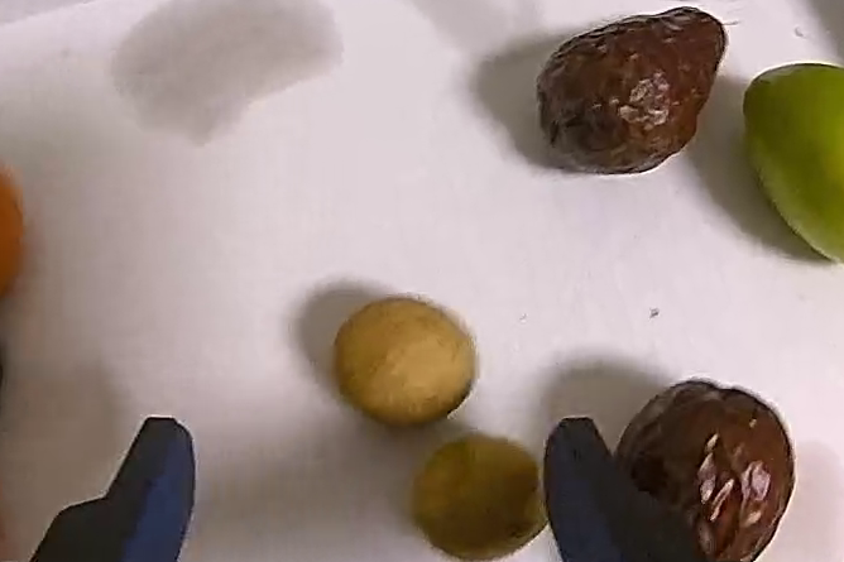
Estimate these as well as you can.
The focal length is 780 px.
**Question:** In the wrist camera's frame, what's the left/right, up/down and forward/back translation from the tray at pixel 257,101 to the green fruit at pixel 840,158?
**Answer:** right 4.8 inches, down 0.7 inches and back 2.0 inches

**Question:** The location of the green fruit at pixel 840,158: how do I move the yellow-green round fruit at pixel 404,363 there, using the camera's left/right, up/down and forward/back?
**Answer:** right 3.5 inches, up 1.5 inches and back 0.1 inches

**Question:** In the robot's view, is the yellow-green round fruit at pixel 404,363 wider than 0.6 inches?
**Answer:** yes

